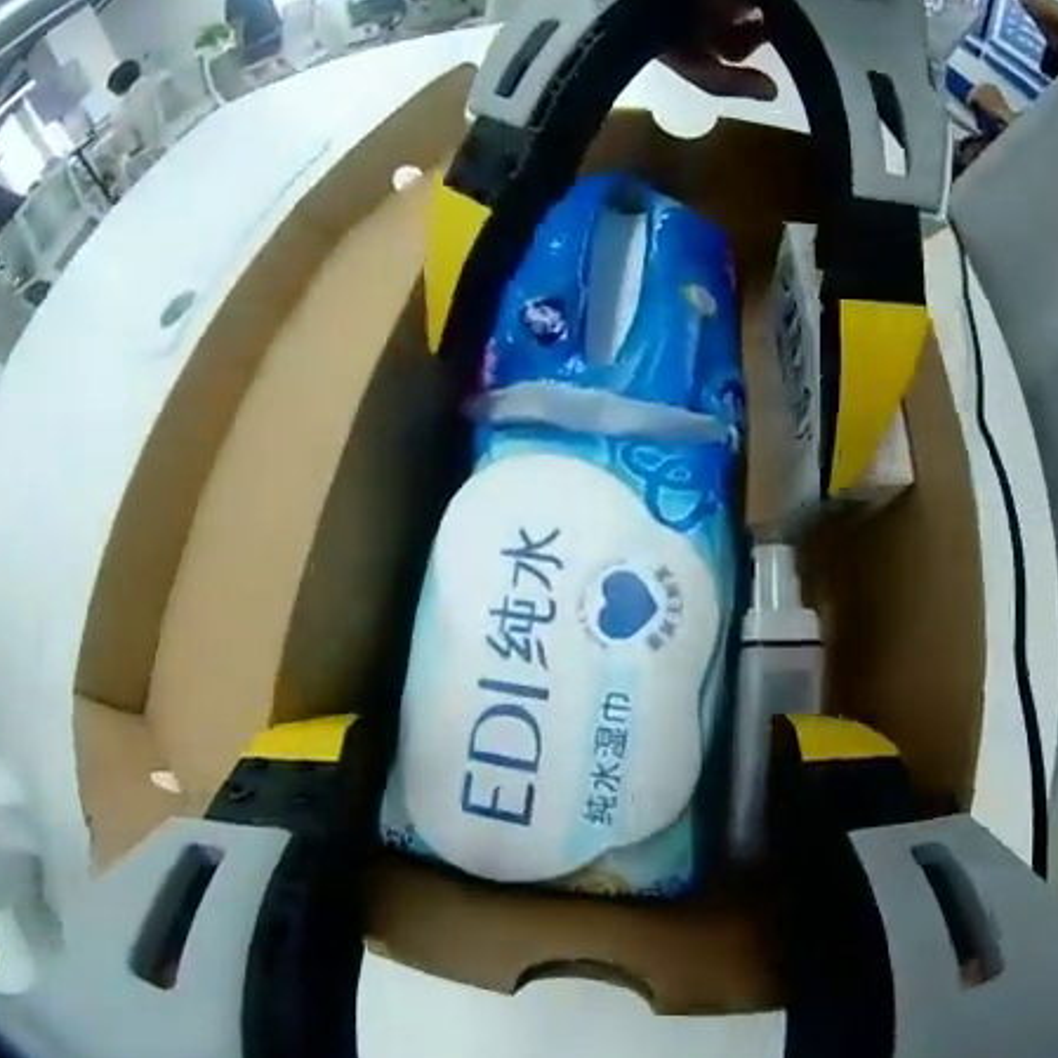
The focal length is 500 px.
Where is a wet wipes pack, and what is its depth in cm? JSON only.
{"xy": [566, 679], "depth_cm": 11.2}
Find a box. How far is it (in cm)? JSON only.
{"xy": [298, 472], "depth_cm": 12.2}
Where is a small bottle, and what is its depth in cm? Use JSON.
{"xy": [781, 677], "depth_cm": 13.6}
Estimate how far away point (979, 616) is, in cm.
8.1
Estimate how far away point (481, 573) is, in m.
0.123
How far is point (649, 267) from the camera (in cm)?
16.0
